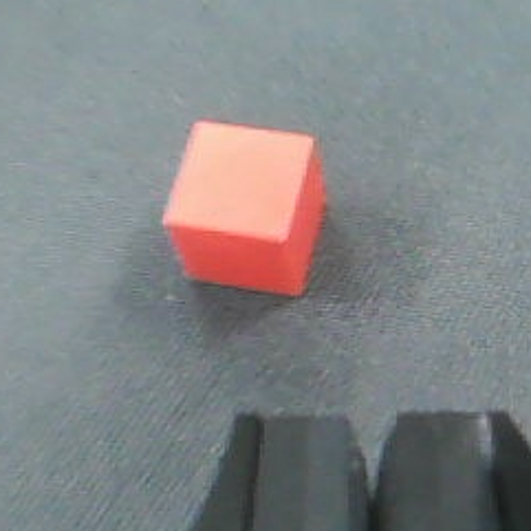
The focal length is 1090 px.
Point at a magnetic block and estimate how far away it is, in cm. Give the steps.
Position in the image: (245, 206)
Edge pixels: (231, 286), (259, 127)
Apparent size = √((259 − 231)² + (286 − 127)²) = 161 px
Real size ≈ 4.7 cm
Distance = focal length × real size / apparent size = 1090 × 4.7 / 161 = 31.8 cm
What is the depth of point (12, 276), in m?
0.33
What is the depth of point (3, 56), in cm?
37.2
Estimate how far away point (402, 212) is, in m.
0.33
